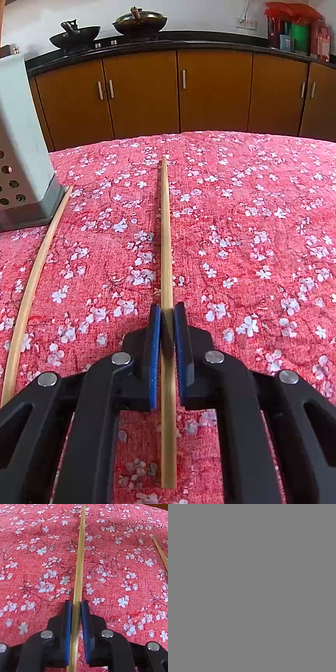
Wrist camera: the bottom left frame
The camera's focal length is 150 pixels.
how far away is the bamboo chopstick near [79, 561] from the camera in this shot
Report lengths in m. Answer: 0.153 meters
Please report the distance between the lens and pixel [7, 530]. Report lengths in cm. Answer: 17.4 centimeters
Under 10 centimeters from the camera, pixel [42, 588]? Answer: Nope
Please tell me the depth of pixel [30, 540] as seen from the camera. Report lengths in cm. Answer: 16.9 centimeters
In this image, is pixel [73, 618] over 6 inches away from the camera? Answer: Nope
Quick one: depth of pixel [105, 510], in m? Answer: 0.224 meters
